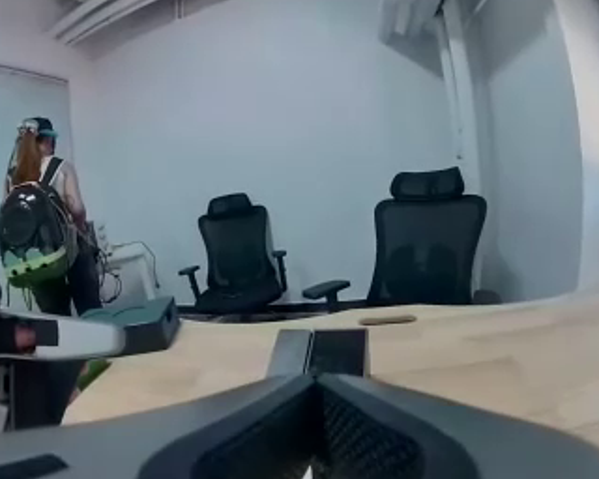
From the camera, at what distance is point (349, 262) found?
6.506 feet

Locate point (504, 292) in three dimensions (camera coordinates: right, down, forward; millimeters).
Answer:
(1173, 311, 1381)

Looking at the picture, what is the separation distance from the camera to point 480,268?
1.486 m

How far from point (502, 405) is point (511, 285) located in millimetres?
1357

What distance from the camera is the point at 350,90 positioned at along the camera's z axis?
5.723ft

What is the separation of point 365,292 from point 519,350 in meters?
1.680

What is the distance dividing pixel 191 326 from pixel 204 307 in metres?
0.935

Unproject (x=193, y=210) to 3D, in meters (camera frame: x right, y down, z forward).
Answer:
(-0.826, -0.225, 2.138)

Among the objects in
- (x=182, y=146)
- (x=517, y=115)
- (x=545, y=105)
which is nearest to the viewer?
(x=545, y=105)

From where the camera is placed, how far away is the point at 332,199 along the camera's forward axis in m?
1.915

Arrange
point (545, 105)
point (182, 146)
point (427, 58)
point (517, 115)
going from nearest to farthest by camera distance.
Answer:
point (545, 105) < point (517, 115) < point (427, 58) < point (182, 146)

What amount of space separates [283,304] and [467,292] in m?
1.423

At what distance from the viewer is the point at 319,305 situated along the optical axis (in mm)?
2100

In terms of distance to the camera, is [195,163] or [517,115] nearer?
[517,115]

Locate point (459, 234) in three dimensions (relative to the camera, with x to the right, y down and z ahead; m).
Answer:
(0.650, -0.019, 1.048)

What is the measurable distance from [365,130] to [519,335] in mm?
1662

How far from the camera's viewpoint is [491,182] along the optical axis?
1434 mm

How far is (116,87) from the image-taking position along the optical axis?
2084mm

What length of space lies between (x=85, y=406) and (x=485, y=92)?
6.669 feet

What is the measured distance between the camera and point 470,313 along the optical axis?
48.4cm

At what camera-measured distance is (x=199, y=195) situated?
6.905 ft

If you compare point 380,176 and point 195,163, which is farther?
point 195,163

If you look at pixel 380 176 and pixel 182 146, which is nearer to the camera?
pixel 380 176
